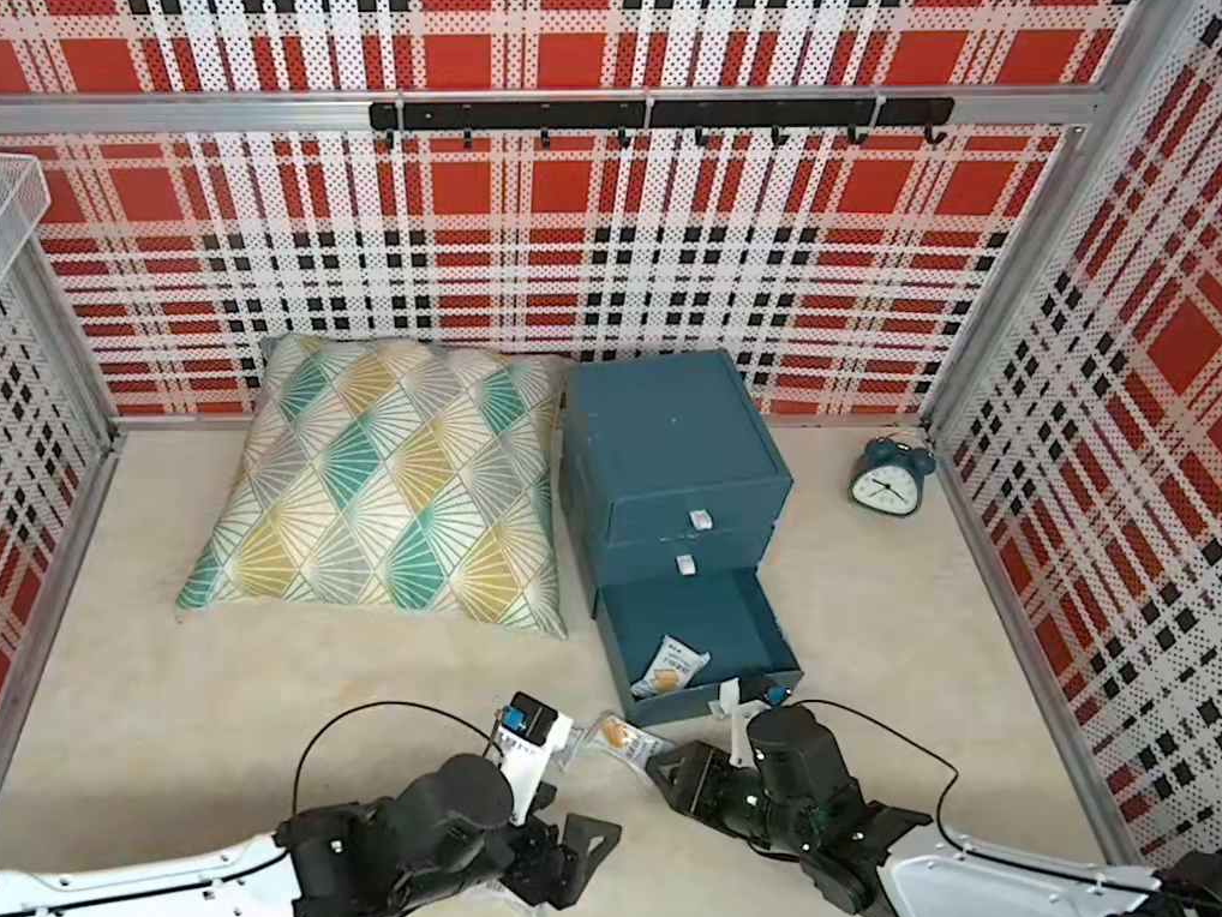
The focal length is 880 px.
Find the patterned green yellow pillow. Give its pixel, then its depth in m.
(383, 475), 0.962 m
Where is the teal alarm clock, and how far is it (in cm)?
(890, 475), 109.8 cm
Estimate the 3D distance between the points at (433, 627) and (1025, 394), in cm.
78.9
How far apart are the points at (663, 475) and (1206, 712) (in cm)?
54.8
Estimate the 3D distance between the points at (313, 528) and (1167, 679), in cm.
87.4
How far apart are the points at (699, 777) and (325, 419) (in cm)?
55.9
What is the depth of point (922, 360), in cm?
121.0
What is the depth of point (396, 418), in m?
1.009
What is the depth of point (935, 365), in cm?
121.9
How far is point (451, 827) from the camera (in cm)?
56.9
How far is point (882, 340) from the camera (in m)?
1.198
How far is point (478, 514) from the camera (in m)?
0.955
